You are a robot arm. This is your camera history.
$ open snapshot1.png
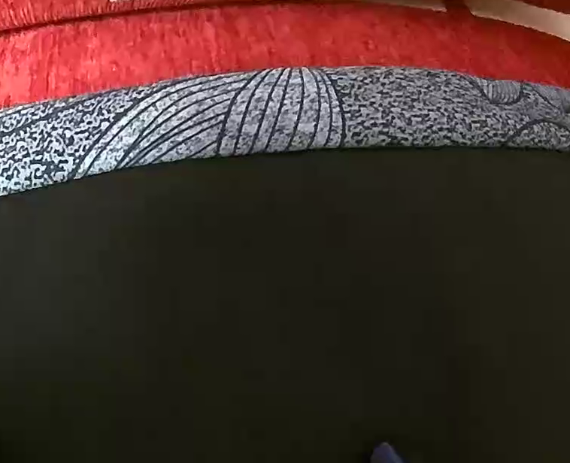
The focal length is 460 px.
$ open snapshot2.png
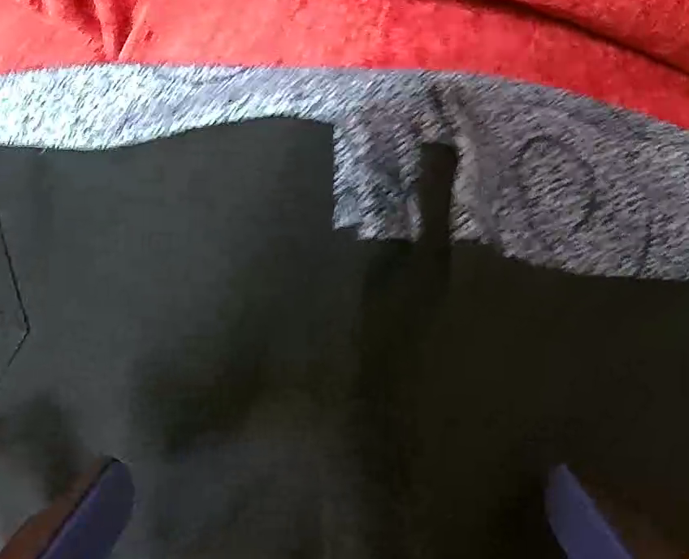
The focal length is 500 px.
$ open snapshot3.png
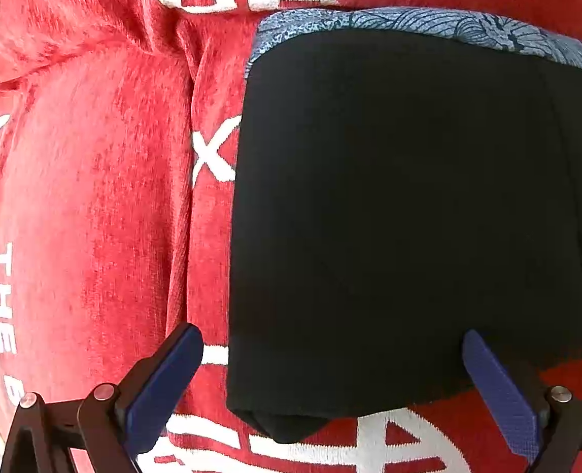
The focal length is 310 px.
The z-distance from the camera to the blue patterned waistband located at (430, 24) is 119 millimeters.
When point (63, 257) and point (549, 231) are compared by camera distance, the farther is point (63, 257).
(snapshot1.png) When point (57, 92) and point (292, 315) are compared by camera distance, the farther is point (57, 92).
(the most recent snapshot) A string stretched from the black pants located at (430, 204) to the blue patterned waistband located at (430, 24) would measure 97 millimeters.
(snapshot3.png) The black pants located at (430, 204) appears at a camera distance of 112 millimeters.
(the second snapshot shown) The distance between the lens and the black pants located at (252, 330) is 160 millimeters.
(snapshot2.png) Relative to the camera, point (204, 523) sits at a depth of 142 millimeters.
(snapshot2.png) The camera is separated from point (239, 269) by 167 millimeters.
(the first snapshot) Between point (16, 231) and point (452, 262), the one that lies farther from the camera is point (452, 262).
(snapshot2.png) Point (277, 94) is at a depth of 187 millimeters.
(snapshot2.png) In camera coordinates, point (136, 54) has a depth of 231 millimeters.
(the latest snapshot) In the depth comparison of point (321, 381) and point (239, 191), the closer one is point (321, 381).
